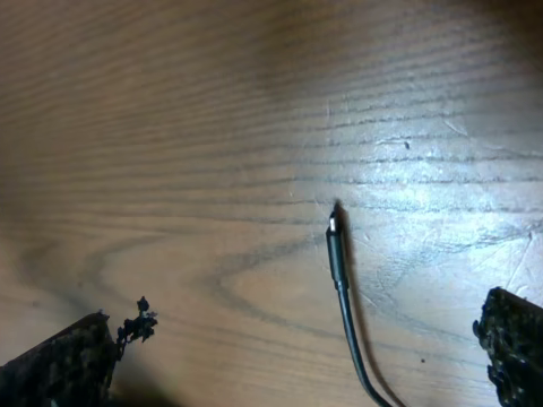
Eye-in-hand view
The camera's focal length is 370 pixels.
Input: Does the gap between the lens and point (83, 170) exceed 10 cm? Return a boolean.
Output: True
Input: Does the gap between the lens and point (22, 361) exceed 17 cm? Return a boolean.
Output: False
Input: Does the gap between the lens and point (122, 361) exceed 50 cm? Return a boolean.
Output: False
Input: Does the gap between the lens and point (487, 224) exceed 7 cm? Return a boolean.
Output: True
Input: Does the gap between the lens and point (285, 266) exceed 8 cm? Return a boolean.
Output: True
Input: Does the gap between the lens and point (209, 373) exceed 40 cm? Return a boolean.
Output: False
